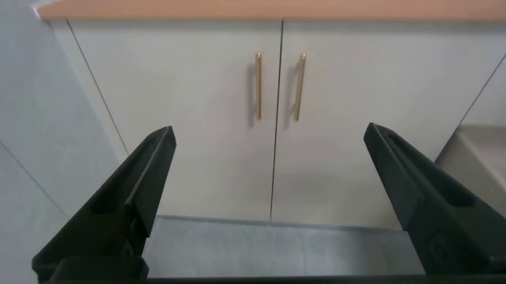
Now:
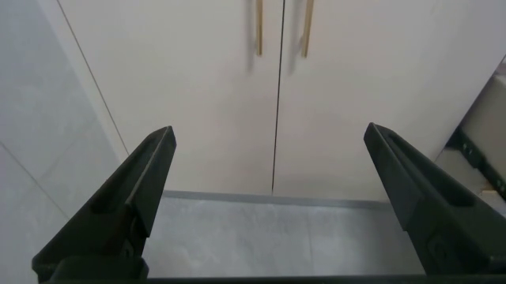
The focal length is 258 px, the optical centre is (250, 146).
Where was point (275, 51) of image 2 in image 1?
[272, 113]
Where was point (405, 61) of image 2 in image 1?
[381, 122]
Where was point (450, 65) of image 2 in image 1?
[419, 125]
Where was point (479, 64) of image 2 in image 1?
[443, 125]
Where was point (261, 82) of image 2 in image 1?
[260, 134]
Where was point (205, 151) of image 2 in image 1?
[211, 185]
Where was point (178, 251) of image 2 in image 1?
[186, 270]
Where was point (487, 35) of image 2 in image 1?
[447, 105]
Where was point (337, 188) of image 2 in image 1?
[328, 216]
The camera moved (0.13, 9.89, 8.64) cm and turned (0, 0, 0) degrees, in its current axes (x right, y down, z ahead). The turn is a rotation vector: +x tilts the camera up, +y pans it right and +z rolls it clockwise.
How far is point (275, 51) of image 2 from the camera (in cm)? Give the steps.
Same point in image 1: (272, 113)
Lens distortion: small
Without the rotation = (272, 113) rotated by (0, 0, 0) degrees = (272, 113)
Parallax in y = 113 - 51 = 62 px
Pixels from centre = 113 - 146 = -33 px
Depth = (focal length · move down - pixels from centre · move ahead) / parallax = (258 · 9.89 - (-33) · 8.64) / 62 = (2551.62 - (-285.12)) / 62 = 2836.74 / 62 = 45.8 cm
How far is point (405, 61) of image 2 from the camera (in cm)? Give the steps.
Same point in image 1: (381, 122)
Lens distortion: small
Without the rotation = (381, 122) rotated by (0, 0, 0) degrees = (381, 122)
Parallax in y = 122 - 61 = 61 px
Pixels from centre = 122 - 146 = -24 px
Depth = (focal length · move down - pixels from centre · move ahead) / parallax = (258 · 9.89 - (-24) · 8.64) / 61 = (2551.62 - (-207.36)) / 61 = 2758.98 / 61 = 45.2 cm
